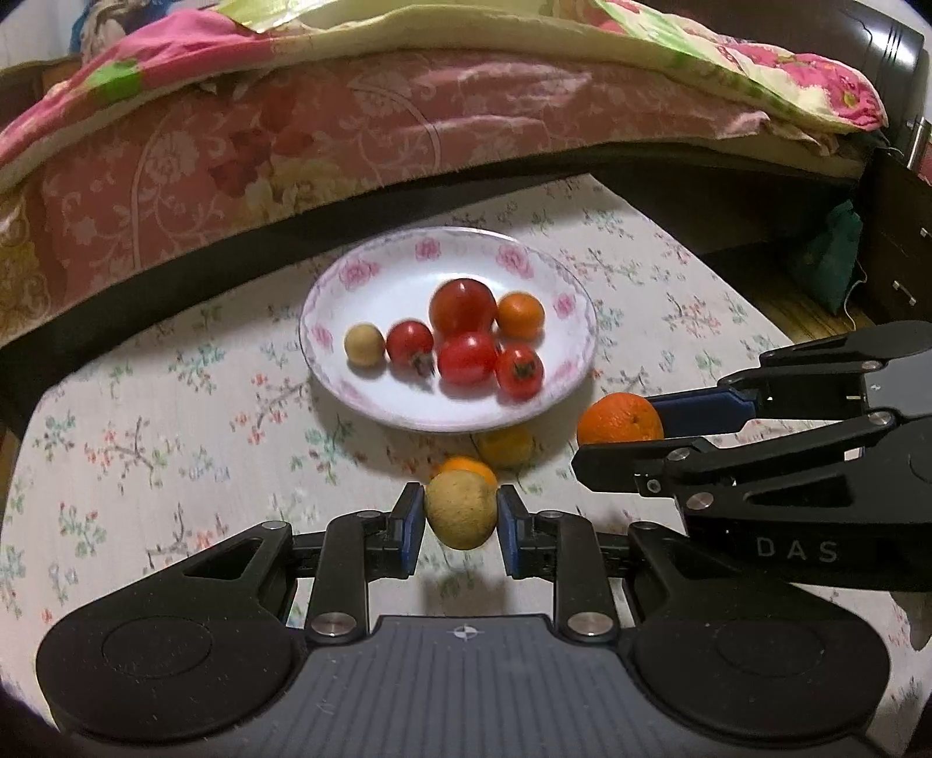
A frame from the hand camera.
How far is the pink floral quilt at pixel <292, 134> from me, looking through this camera, in cm?

Looks like 25.8 centimeters.

Which object has the greater depth, the orange at pixel <621, 420> or the tan round fruit at pixel <364, 346>?

My answer is the tan round fruit.

I want to know how far the floral tablecloth at pixel <146, 443> is from the camera. [cm]

Looks like 22.3 centimeters.

